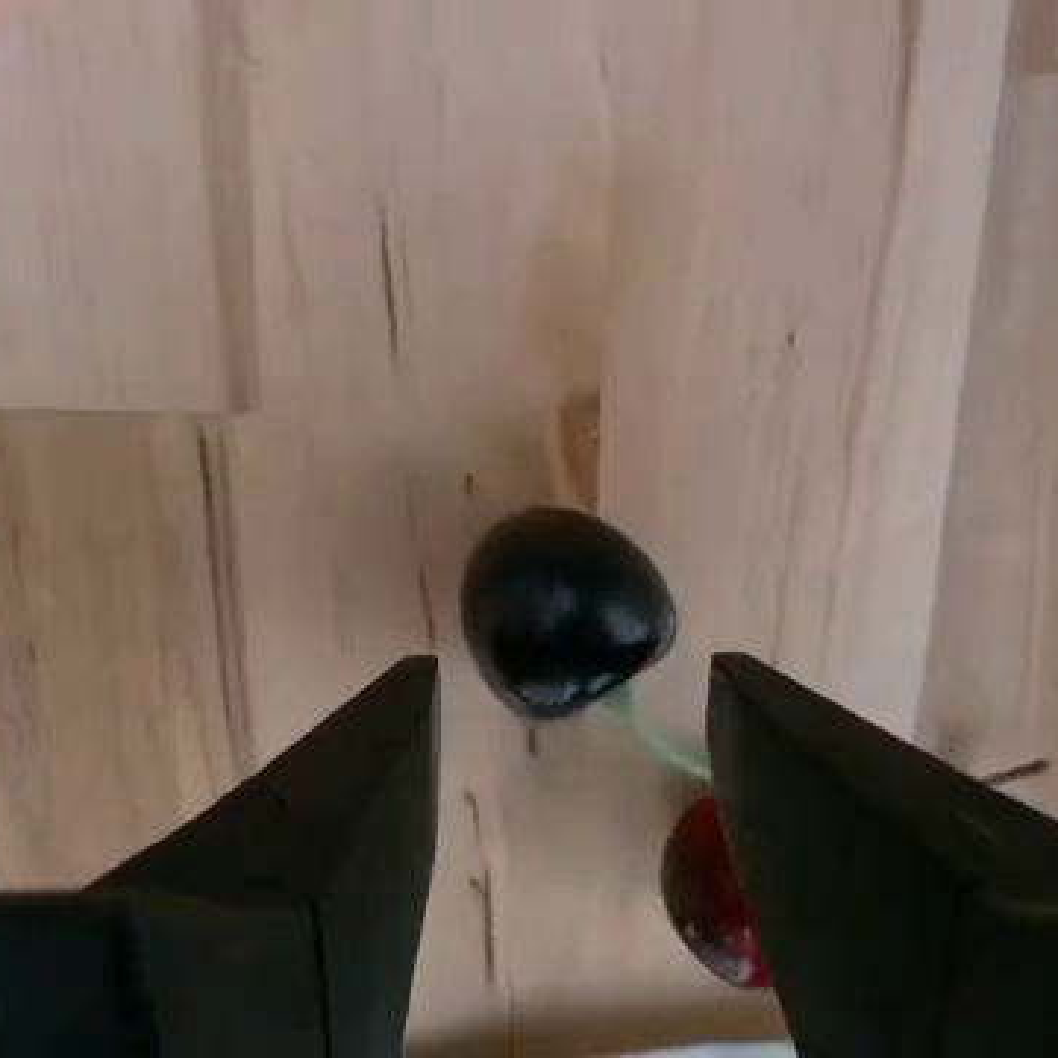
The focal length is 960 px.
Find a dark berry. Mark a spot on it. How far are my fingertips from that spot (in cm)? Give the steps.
Where the fingertips would meet: at (590, 695), depth ≈ 10.9 cm
Dark berry: at (565, 612), depth ≈ 10.9 cm
Forward = object depth - fingertip depth = 10.9 - 10.9 = 0.0 cm
Right of the fingertips ≈ -0.3 cm
Down from the fingertips ≈ -0.9 cm
Distance = √(forward² + right² + down²) = √(0.0² + (-0.3)² + (-0.9)²) = 0.9 cm
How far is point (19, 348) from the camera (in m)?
0.125
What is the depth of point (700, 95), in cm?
11.2
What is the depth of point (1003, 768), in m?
0.128
